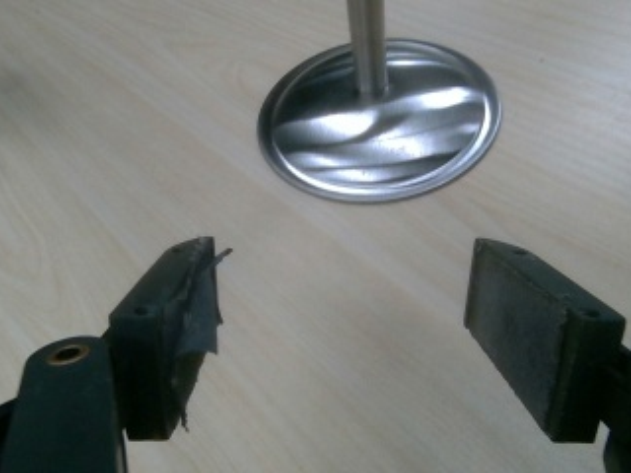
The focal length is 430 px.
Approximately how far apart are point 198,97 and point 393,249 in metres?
0.186

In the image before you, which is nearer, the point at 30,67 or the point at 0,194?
the point at 0,194

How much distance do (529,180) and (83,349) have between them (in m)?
0.221

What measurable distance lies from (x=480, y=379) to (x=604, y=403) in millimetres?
113

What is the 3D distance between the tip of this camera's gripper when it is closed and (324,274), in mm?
102

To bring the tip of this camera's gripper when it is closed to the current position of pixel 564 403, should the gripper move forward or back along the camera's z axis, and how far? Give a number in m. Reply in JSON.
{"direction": "back", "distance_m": 0.041}

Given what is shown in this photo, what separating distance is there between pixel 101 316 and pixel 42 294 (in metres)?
0.044

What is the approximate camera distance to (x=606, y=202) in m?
0.211

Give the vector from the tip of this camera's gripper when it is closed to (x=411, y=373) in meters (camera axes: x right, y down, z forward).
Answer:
(0.035, 0.051, 0.069)

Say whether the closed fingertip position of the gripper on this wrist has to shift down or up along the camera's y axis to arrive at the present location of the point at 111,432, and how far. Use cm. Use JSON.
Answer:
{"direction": "down", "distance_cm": 1.7}

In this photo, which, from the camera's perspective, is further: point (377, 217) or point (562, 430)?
point (377, 217)

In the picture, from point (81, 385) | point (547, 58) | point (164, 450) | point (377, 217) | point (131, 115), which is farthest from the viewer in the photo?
point (131, 115)

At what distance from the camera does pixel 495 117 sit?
0.245 m

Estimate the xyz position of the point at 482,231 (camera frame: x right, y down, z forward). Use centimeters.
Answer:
(8.2, -0.2, 21.3)

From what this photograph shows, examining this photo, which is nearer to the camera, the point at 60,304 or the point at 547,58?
the point at 60,304

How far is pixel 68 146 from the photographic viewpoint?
29.9cm

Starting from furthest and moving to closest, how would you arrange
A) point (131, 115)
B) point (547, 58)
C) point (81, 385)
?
point (131, 115), point (547, 58), point (81, 385)

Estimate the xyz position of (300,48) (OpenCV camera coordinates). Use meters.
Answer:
(-0.011, -0.140, 0.317)

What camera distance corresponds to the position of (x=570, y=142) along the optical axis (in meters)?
0.233

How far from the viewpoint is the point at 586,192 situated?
0.706 ft

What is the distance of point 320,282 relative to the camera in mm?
211

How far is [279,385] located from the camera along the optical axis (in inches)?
7.39

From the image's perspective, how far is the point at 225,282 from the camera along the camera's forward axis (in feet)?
0.720

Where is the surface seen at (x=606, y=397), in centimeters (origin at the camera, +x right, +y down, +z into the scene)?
(4.7, 2.6, 7.0)

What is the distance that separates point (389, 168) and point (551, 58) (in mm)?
134

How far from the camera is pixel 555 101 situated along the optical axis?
25.0 cm

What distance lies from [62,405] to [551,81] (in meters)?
0.292
